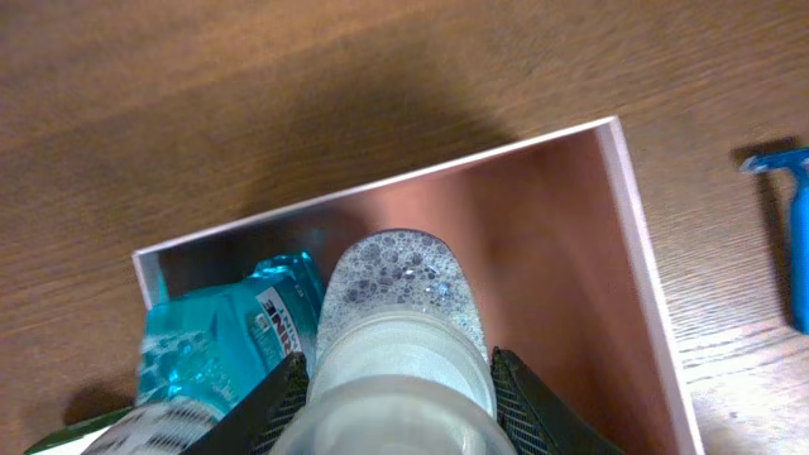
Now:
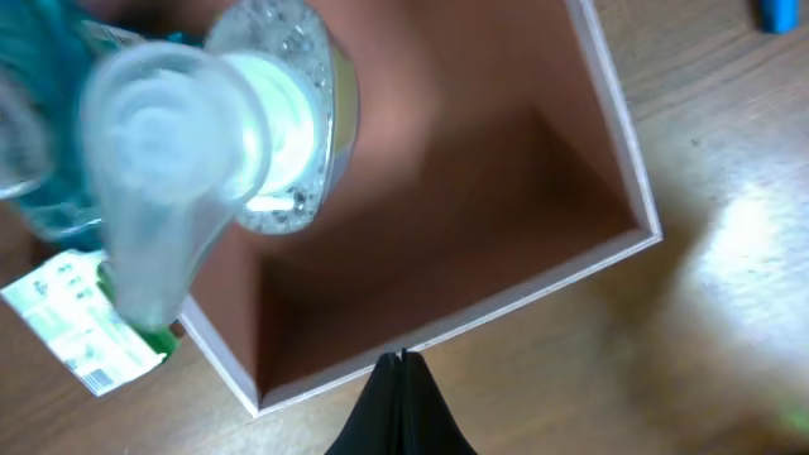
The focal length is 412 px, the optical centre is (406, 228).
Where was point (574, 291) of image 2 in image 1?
out of view
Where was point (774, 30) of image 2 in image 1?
[802, 330]
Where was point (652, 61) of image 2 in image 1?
[694, 334]
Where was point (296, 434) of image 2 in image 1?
out of view
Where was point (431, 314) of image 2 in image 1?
out of view
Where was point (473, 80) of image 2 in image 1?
[531, 323]
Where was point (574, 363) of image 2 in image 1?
out of view
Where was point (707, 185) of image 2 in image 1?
out of view
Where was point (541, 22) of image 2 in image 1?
[613, 319]
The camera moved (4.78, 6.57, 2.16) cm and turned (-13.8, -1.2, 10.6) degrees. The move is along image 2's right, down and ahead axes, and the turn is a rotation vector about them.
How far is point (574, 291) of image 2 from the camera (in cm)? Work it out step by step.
Match in image 1: out of view, so can't triangulate
Depth by eye ≈ 27.3 cm
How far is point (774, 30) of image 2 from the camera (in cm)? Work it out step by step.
Match in image 1: (802, 330)
Lens distortion: small
Without the rotation = (802, 330) rotated by (13.8, 1.2, -10.6) degrees = (818, 155)
Disparity in y = 155 - 30 = 125 px
Pixels from centre = 155 - 228 = -73 px
Depth = (focal length * move down - pixels from centre * move ahead) / disparity = (412 * 6.57 - (-73) * 2.16) / 125 = (2706.84 - (-157.68)) / 125 = 2864.52 / 125 = 22.9 cm
